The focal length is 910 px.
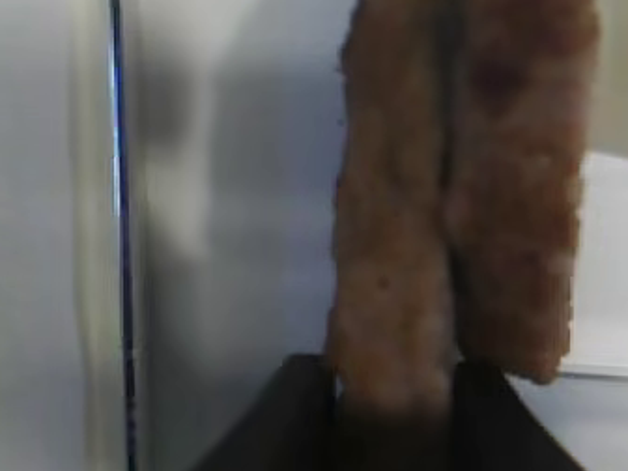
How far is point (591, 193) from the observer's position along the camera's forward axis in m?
0.180

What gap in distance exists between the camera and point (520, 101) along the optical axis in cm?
10.1

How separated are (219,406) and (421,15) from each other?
0.419ft

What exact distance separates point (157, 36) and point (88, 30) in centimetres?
1.4

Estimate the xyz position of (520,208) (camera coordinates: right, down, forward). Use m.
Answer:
(0.024, -0.003, 0.104)

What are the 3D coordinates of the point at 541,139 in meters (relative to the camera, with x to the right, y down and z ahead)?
(0.026, -0.011, 0.101)

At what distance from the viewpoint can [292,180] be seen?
0.194 m

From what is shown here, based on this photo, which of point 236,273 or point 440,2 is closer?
point 440,2

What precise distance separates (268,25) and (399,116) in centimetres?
8.9

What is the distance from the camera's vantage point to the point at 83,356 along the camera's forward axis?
8.36 inches

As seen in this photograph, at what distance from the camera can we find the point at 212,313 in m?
0.205

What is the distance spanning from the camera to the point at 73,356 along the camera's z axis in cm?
21.3

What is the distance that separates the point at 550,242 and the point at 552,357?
1.6 cm

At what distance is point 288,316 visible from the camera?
0.660 feet

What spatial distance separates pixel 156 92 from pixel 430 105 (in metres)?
0.103

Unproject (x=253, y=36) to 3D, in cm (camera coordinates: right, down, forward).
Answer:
(-1.2, -4.1, 18.9)

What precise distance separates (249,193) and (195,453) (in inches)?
2.47

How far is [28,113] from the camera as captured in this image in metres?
0.202

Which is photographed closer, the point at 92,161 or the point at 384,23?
the point at 384,23

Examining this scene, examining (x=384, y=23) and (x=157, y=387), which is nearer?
(x=384, y=23)

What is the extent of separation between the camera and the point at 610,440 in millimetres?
191
